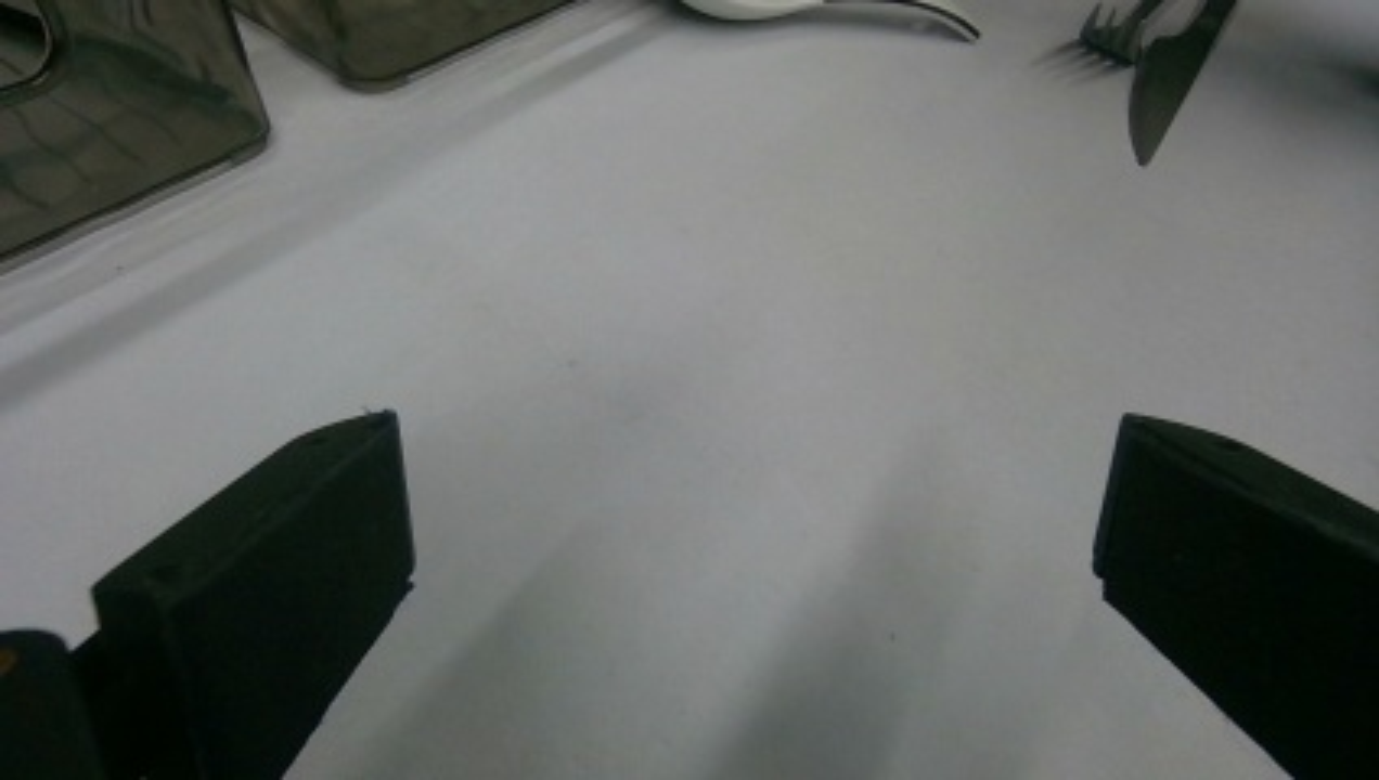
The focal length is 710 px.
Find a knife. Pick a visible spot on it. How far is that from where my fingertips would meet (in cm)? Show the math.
Where the fingertips would meet: at (749, 436), depth ≈ 11.4 cm
Knife: at (1169, 63), depth ≈ 27.3 cm
Forward = object depth - fingertip depth = 27.3 - 11.4 = 15.9 cm
Right of the fingertips ≈ 17.8 cm
Down from the fingertips ≈ -13.5 cm
Straight-line distance = √(forward² + right² + down²) = √(15.9² + 17.8² + (-13.5)²) = 27.4 cm
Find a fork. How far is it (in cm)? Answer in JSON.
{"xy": [1113, 40], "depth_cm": 27.7}
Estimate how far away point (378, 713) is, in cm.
10.7
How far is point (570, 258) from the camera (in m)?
0.169
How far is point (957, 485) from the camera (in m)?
0.148
